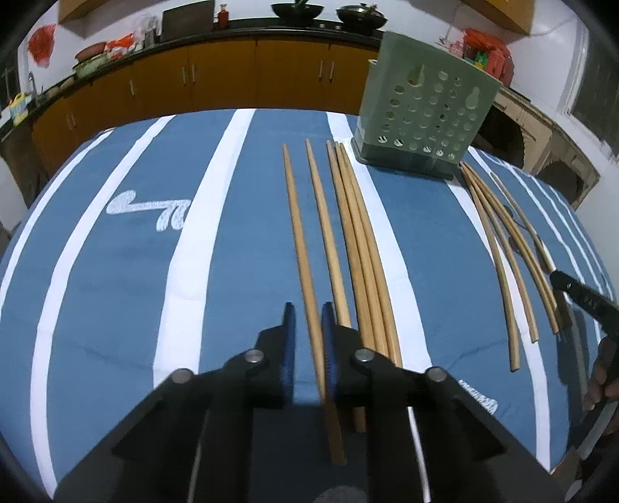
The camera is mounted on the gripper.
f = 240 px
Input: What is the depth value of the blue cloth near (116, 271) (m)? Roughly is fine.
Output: ~0.13 m
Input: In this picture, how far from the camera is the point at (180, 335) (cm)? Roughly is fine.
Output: ~11 cm
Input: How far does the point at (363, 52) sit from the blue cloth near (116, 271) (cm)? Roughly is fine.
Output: ~140 cm
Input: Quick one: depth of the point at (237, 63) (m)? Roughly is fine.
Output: ~0.93 m
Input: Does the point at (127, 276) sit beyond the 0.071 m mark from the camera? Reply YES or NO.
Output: YES
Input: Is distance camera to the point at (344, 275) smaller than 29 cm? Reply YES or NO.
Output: YES
